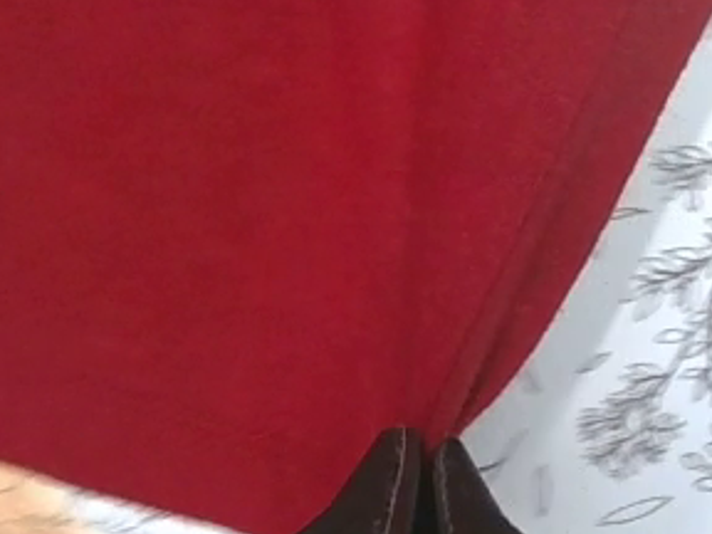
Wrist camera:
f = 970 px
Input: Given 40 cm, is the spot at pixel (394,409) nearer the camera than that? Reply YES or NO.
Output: YES
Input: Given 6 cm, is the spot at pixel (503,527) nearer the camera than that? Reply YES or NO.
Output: NO
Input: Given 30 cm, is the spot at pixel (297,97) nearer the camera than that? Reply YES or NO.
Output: YES
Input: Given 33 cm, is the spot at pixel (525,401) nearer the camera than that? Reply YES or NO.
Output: YES
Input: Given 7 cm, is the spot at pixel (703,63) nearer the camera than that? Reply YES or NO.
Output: NO
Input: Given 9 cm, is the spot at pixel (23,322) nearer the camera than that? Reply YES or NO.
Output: NO
